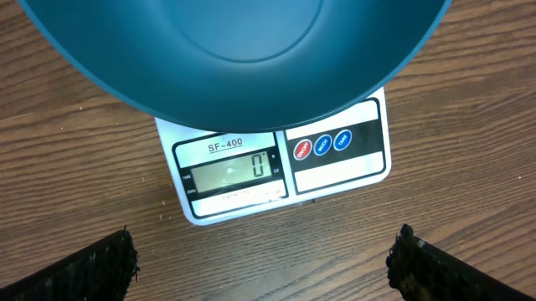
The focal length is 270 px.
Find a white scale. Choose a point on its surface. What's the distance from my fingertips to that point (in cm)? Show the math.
Where the fingertips would meet: at (266, 247), depth ≈ 9.5 cm
White scale: at (244, 174), depth ≈ 18.7 cm
Ahead = object depth - fingertip depth = 18.7 - 9.5 = 9.2 cm
Right of the fingertips ≈ -1.6 cm
Down from the fingertips ≈ -1.8 cm
Straight-line distance = sqrt(ahead^2 + right^2 + down^2) = sqrt(9.2^2 + (-1.6)^2 + (-1.8)^2) = 9.5 cm
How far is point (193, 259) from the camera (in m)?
0.207
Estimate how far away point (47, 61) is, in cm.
18.5
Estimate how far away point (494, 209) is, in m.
0.225
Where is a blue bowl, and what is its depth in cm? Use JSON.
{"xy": [240, 66], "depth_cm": 17.2}
